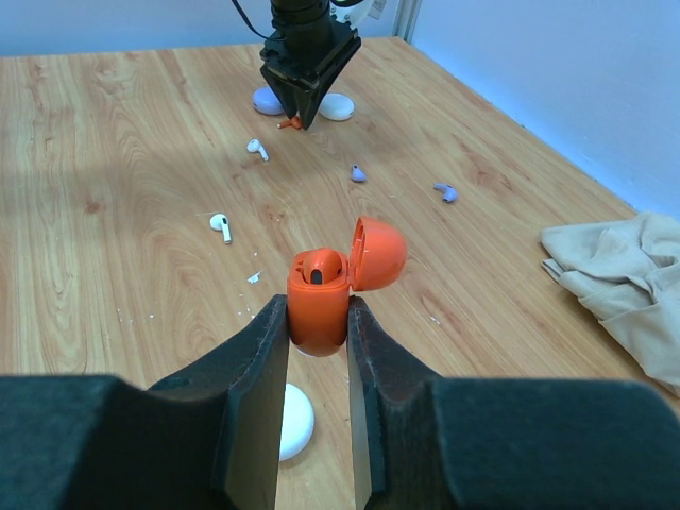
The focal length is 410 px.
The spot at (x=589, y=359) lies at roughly 35.0 centimetres from the camera.
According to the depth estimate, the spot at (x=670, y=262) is 37.7 centimetres from the camera.
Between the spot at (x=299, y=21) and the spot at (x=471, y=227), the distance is 27.6 centimetres.
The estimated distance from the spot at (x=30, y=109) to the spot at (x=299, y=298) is 52.6 centimetres.
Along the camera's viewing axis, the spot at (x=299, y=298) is 12.8 centimetres out.
